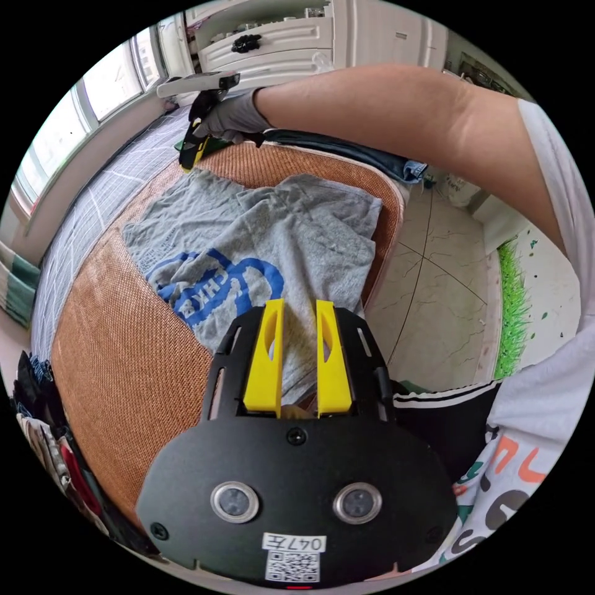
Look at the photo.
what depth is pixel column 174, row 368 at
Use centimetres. 30.3 cm
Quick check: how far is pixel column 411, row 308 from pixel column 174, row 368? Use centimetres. 151.6 cm
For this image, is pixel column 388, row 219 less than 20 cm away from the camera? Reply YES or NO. NO
